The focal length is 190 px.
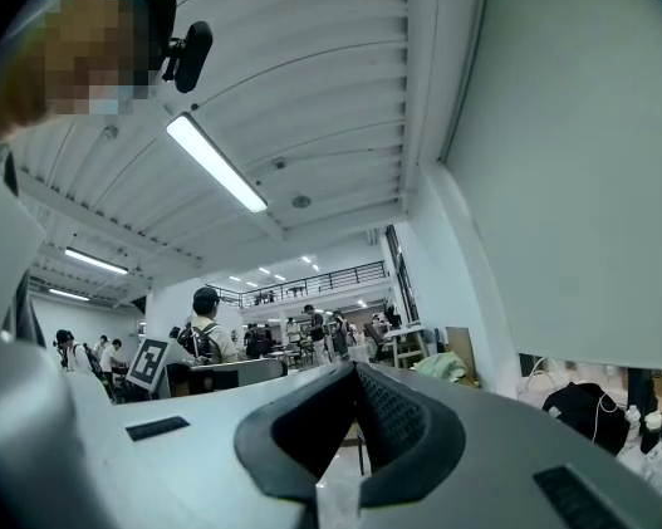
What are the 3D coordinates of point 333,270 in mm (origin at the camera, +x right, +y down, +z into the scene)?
(53, 142, 4307)

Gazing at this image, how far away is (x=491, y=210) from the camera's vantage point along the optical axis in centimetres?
102.3

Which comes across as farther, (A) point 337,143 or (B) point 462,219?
(A) point 337,143

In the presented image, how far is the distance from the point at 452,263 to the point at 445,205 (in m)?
0.52

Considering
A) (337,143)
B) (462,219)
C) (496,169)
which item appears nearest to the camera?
(496,169)

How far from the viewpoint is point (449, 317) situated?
5.856 feet

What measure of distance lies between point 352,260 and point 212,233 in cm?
277.6

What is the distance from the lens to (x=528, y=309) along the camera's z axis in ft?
2.58

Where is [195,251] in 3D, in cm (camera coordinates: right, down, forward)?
(-247.3, -25.1, 314.7)

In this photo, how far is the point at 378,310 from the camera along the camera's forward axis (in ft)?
13.76

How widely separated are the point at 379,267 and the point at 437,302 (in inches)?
79.83

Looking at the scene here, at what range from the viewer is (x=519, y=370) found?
86.7 centimetres

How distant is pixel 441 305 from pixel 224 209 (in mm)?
2961

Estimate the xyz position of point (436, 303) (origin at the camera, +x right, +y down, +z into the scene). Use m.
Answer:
(1.341, 0.493, 2.155)

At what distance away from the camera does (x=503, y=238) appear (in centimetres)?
96.2

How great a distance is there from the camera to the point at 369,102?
1302 mm

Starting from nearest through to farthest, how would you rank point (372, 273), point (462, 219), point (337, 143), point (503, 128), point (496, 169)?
point (503, 128) < point (496, 169) < point (462, 219) < point (337, 143) < point (372, 273)

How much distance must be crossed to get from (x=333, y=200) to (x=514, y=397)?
282.4 centimetres

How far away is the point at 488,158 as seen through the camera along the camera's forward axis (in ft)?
2.99

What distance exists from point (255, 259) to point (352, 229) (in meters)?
1.65

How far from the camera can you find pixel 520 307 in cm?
85.9

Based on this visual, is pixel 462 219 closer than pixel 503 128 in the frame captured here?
No

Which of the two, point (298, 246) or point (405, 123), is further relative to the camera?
point (298, 246)
